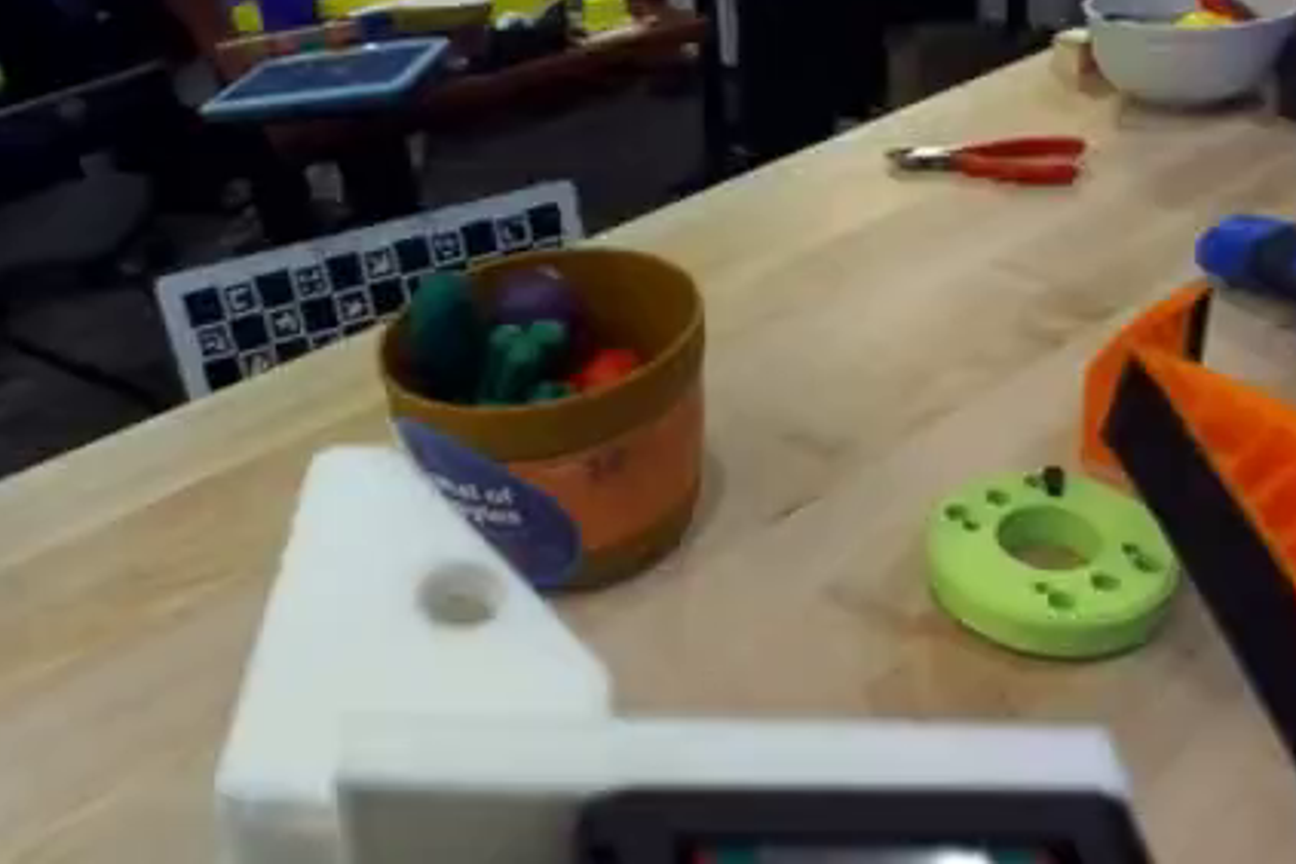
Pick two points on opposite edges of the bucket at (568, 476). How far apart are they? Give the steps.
Real size ≈ 12.6 cm
Edge pixels: (393, 419), (703, 419)
Apparent size = 703 - 393 = 310 px
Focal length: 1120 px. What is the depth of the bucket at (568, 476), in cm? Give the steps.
Distance = focal length * real size / apparent size = 1120 * 12.6 / 310 = 45.5 cm
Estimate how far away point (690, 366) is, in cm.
44.7
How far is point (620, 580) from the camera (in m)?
0.47
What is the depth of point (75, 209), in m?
2.51
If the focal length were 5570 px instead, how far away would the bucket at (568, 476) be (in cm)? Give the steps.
Distance = focal length * real size / apparent size = 5570 * 12.6 / 310 = 226.4 cm
